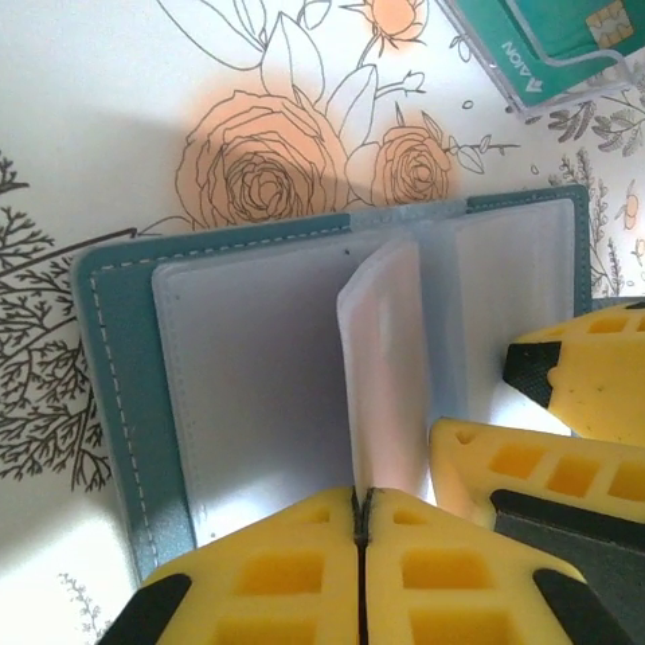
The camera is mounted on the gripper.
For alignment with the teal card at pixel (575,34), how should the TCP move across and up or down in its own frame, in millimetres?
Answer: Right: 55mm, up: 80mm
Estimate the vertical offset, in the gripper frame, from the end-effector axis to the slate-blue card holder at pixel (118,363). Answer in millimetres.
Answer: Up: 28mm
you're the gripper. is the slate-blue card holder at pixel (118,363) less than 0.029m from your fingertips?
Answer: Nope
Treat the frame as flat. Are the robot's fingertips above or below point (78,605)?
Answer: Above
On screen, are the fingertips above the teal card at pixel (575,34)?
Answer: Nope
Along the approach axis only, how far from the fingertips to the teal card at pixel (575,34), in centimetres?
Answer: 8.1cm
